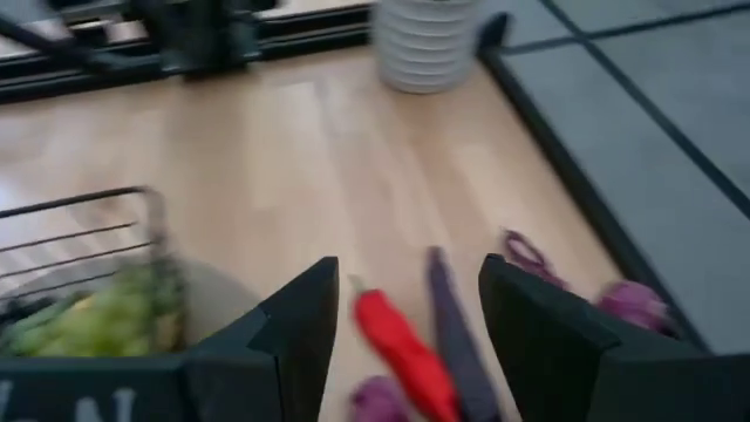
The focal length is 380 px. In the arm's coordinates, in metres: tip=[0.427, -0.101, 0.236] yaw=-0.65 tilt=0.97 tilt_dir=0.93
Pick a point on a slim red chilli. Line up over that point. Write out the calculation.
Slim red chilli: at (400, 344)
Spot straight below the gripper: (392, 394)
Offset right in the image ≈ 0.008 m
Offset up in the image ≈ 0.040 m
Image right, in the arm's axes = (cos(yaw), sin(yaw)) = (cos(-0.65), sin(-0.65)) = (0.796, -0.605)
Image up, in the arm's axes = (-sin(yaw), cos(yaw)) = (0.605, 0.796)
Move = offset right × image right + offset up × image up = 0.008 × (0.796, -0.605) + 0.040 × (0.605, 0.796) = (0.031, 0.027) m
New position = tip + move = (0.427, -0.101) + (0.031, 0.027) = (0.458, -0.074) m
Length of the move = √(0.031² + 0.027²) = 0.041 m
Lined up to begin with (within 0.02 m)? 0.041 ≥ 0.02, so no
